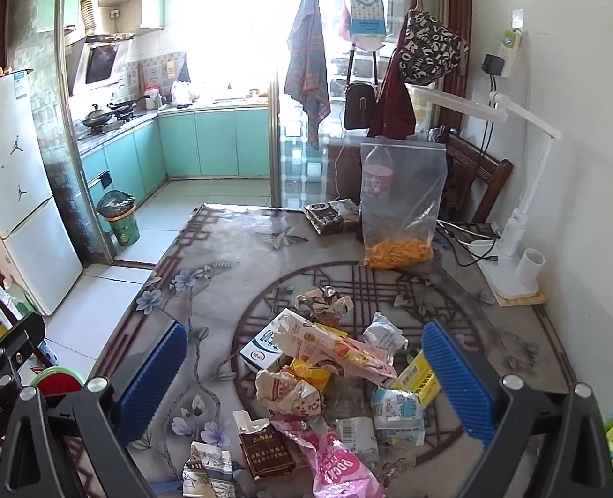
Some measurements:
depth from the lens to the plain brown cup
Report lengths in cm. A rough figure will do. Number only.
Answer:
Not in the image.
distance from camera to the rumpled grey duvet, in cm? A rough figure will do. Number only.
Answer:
No rumpled grey duvet in view.
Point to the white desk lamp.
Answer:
[513, 237]
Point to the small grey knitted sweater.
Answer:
No small grey knitted sweater in view.
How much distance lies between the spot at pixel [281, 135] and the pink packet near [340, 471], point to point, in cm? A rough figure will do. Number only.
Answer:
119
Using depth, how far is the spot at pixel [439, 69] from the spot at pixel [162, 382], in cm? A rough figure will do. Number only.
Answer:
103
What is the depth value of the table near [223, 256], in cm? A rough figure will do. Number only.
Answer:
62
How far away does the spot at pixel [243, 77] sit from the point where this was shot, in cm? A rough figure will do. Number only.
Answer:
255
